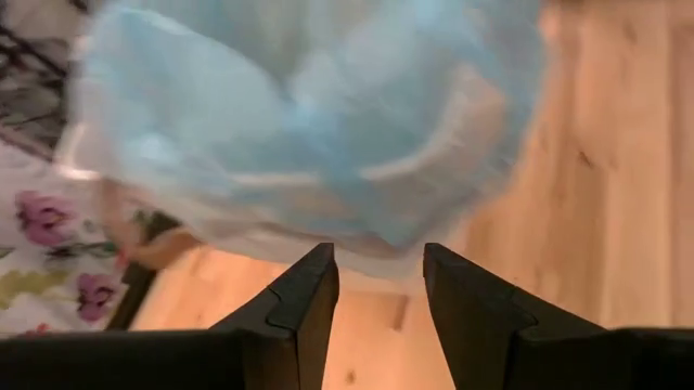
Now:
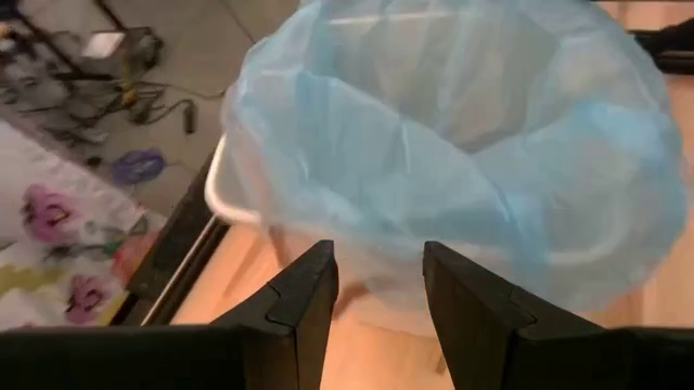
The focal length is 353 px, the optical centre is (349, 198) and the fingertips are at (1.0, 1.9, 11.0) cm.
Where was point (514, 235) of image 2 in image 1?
[322, 157]
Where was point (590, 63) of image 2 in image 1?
out of view
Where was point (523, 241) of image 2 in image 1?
[332, 161]
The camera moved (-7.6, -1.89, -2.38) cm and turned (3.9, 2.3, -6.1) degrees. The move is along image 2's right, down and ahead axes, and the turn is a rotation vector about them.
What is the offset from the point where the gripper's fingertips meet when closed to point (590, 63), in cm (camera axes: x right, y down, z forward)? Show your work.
Match in image 1: out of view, so can't triangulate
Depth by eye: about 20.0 cm
Right of the camera: about 13.9 cm
Down from the camera: about -7.8 cm
Offset = (right, down, depth) - fingertips = (13.9, -7.8, 20.0) - (1.0, 1.9, 11.0) = (12.9, -9.7, 9.0) cm
Between the fingers? no
